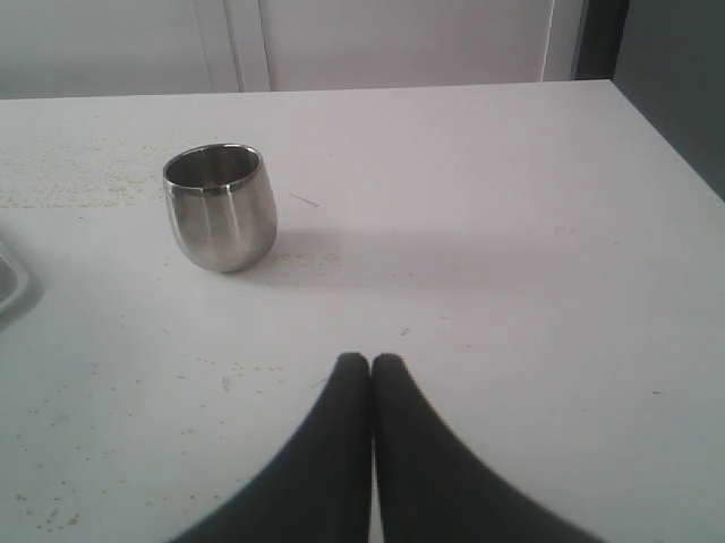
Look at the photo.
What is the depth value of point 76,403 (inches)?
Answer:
Looks like 12.5 inches.
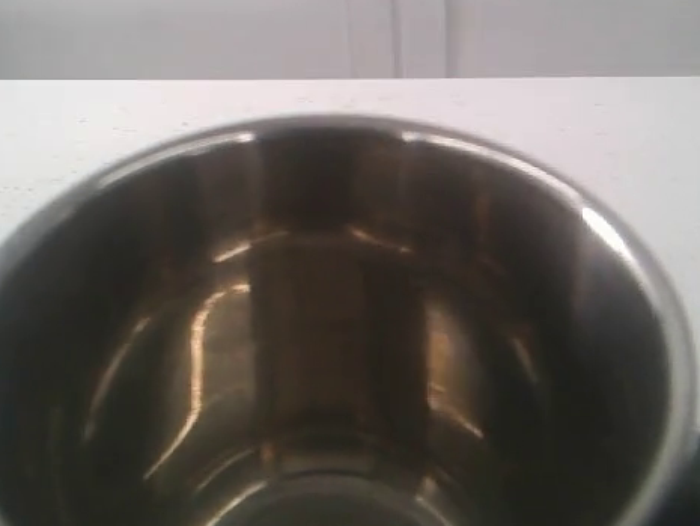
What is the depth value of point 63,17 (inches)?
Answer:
Looks like 38.6 inches.
